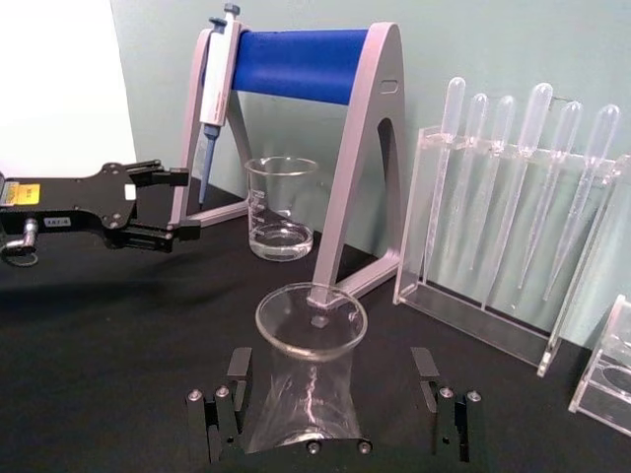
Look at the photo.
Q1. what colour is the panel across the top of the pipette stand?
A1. the panel is blue.

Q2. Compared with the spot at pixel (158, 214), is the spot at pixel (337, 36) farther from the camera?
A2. No.

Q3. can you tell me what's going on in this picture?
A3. a robot gripper is over a dark bench with a clear glass vessel, a pipette hanging on a stand, a beaker, a rack of plastic droppers and another robot gripper off to the left.

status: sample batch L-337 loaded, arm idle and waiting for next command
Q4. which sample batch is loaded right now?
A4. the loaded batch is L-337.

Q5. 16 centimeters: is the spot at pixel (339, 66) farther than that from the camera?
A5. Yes.

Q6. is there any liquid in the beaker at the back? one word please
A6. yes

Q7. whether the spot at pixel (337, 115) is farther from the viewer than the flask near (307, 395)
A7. Yes.

